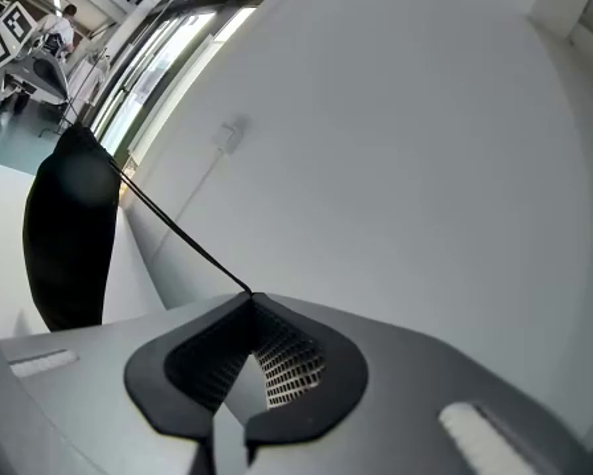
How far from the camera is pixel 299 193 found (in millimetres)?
523

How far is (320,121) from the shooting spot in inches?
20.15

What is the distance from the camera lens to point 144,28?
5.384 ft

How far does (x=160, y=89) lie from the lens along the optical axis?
115.4 cm

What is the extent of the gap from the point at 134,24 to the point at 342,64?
15.729 feet

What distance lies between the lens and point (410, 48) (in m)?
0.434

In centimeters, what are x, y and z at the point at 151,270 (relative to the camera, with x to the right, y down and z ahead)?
(-54.3, 15.2, 64.4)

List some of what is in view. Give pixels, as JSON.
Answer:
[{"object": "bag", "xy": [70, 233]}]

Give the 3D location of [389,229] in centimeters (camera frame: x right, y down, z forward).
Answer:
(21.9, -1.3, 46.7)

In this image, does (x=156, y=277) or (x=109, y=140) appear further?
(x=109, y=140)

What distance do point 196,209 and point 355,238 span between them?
49.9 centimetres

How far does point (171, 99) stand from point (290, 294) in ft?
5.837

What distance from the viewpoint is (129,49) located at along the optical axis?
5.429 ft

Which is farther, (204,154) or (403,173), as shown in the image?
(204,154)

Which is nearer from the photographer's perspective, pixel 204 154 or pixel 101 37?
pixel 204 154

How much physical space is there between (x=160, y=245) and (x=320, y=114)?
71.8 centimetres

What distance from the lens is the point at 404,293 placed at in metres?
0.455

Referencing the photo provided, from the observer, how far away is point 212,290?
0.574m
